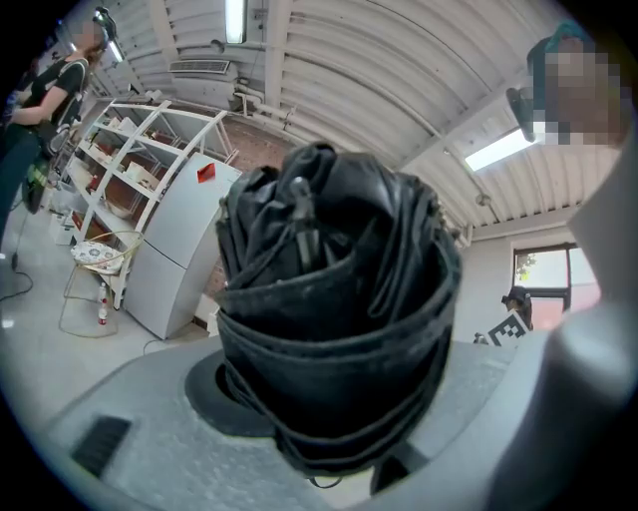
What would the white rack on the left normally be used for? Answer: It is normally used for storing things on its shelves.
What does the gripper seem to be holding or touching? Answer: A folded black fabric bundle, like a folded umbrella
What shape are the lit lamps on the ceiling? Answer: The ceiling lamps are long, narrow rectangles.
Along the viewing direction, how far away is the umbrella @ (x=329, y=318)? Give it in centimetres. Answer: 6.1 cm from the camera.
